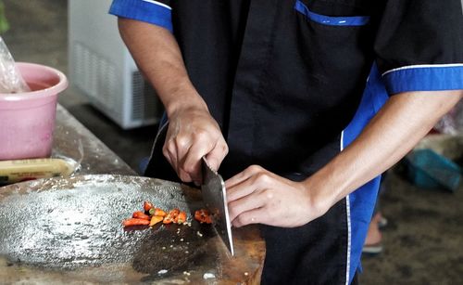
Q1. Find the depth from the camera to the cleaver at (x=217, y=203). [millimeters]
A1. It's about 1903 millimeters away.

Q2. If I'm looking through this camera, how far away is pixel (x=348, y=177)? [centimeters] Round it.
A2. Approximately 194 centimeters.

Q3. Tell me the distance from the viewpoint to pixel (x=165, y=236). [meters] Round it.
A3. 1.94 meters, roughly.

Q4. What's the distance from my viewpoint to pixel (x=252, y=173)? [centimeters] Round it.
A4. That's 190 centimeters.

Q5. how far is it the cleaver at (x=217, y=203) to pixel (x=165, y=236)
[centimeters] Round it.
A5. That's roughly 11 centimeters.

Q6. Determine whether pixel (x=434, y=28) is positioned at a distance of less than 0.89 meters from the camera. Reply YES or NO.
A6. NO

